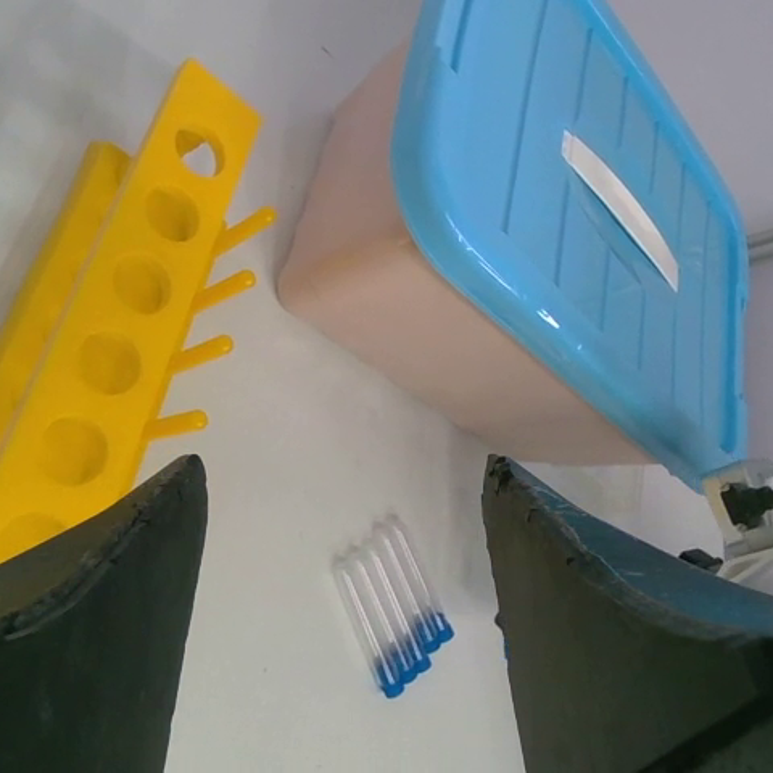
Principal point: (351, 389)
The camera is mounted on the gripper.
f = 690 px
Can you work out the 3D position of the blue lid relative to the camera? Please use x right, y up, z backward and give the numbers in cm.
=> (11.2, 8.6, -34.8)
